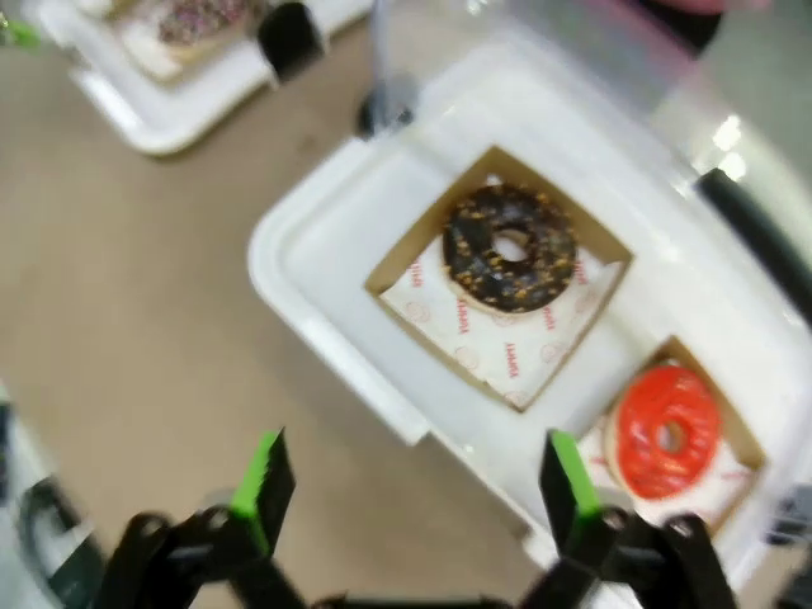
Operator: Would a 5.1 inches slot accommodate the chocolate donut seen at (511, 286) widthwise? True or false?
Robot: True
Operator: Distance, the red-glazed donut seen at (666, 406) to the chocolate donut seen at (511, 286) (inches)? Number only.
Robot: 5.2
